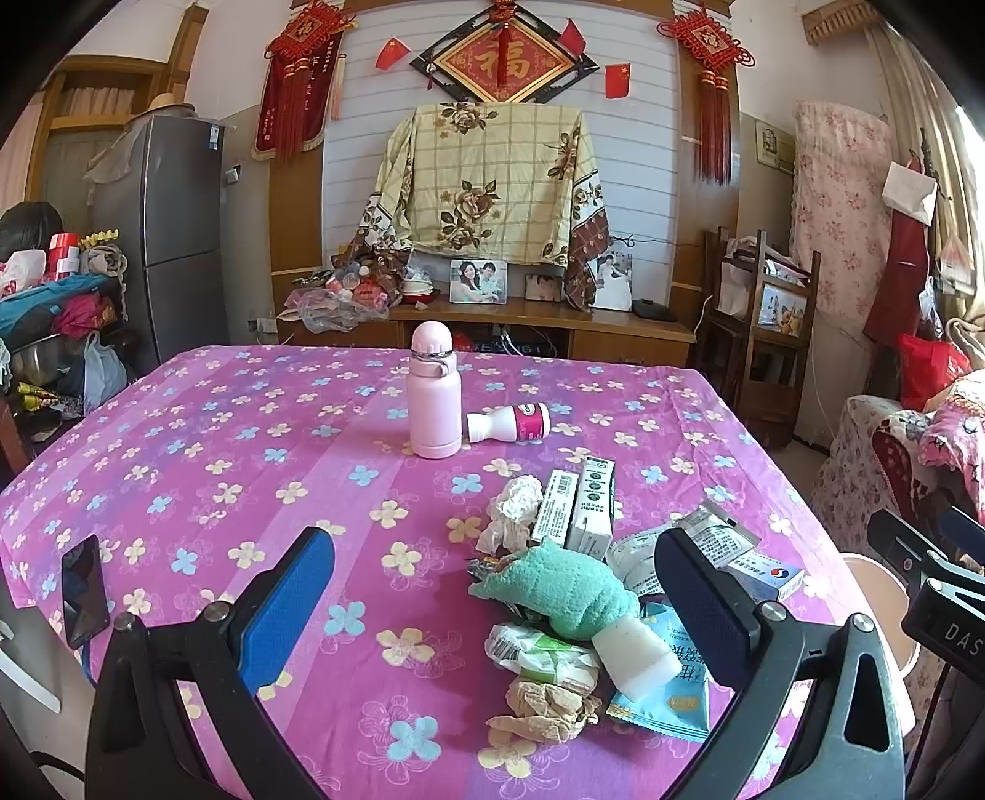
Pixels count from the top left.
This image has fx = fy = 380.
Based on the image, is the pink flask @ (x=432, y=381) more than 10 cm across?
No.
To bring the pink flask over to the blue snack packet, does the robot need to move it down or up in the image?
down
As the image shows it, is the pink flask left or right of the blue snack packet?
left
In comparison with the blue snack packet, is the small bottle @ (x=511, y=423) positioned left or right in the photo?
left
The small bottle stays where it is. Does the blue snack packet need to move up or down in the image to get there?
up
If the small bottle stays put, does the blue snack packet need a nudge closer to the camera or farther from the camera to meet it?
farther
Tell me: is the blue snack packet closer to or farther from the camera than the pink flask?
closer
